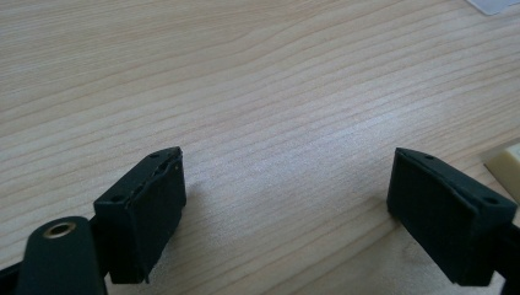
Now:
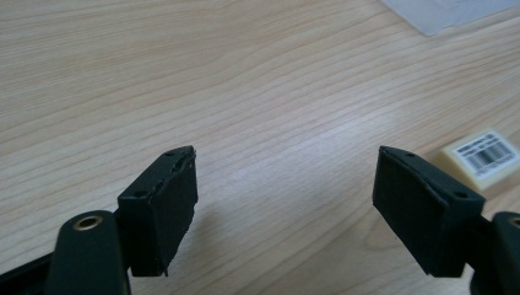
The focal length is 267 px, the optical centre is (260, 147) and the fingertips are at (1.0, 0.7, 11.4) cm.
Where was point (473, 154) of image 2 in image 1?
out of view
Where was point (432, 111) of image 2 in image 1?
[491, 103]
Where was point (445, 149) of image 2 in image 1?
[510, 149]
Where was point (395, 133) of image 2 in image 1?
[444, 127]
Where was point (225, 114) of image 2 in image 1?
[248, 98]
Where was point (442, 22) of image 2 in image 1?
[504, 1]
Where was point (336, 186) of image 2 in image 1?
[372, 185]
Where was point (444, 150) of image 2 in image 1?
[509, 150]
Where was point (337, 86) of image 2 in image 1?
[377, 71]
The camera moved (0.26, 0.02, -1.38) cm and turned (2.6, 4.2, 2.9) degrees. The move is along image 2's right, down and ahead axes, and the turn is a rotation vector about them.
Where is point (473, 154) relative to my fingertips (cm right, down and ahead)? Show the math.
Match in image 1: out of view, so can't triangulate
Depth by eye ≈ 11.8 cm
Right of the camera ≈ 9.6 cm
Down from the camera ≈ 0.3 cm
From the fingertips = (right, down, depth) − fingertips = (9.6, 0.3, 11.8) − (1.0, 0.7, 11.4) = (8.6, -0.4, 0.4) cm
Would the fingertips close on that exact spot? no
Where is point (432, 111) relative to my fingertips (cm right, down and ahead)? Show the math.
Match in image 1: (491, 103)
Lens distortion: small
Corrected for the turn = (491, 103) rotated by (-2.6, -4.2, -2.9) degrees = (455, 107)
Shift in x = 455 − 432 = 23 px
Pixels from centre = 455 − 260 = 195 px
Depth = (focal length × move right − pixels from centre × move ahead) ÷ shift = (267 × 0.26 − 195 × (-1.38)) ÷ 23 = (69.42 − (-269.1)) ÷ 23 = 338.52 ÷ 23 = 14.7 cm
Right of the camera = (x − centre x) × depth ÷ focal length = (432 − 260) × 14.7 ÷ 267 = 9.5 cm
Down from the camera = (y − centre y) × depth ÷ focal length = (111 − 147) × 14.7 ÷ 267 = -2.0 cm
From the fingertips = (right, down, depth) − fingertips = (9.5, -2.0, 14.7) − (1.0, 0.7, 11.4) = (8.5, -2.7, 3.3) cm
Would the fingertips close on that exact spot? no
